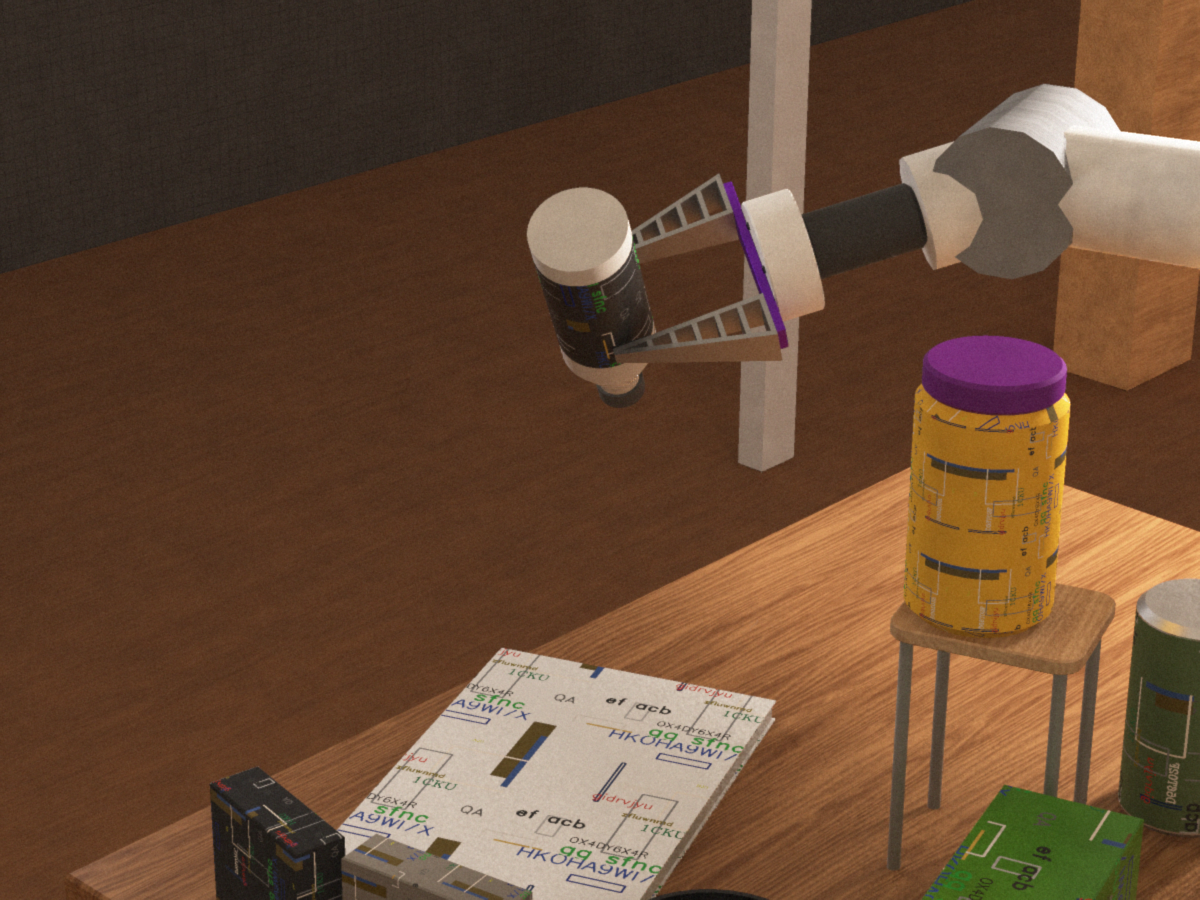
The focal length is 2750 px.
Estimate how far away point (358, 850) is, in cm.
128.8
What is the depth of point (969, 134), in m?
1.621
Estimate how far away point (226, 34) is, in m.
4.787
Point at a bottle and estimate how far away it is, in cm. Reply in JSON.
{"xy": [592, 287], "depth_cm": 159.5}
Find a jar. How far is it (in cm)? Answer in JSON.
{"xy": [986, 486], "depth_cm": 129.6}
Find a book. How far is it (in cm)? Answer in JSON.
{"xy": [566, 777], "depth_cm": 146.1}
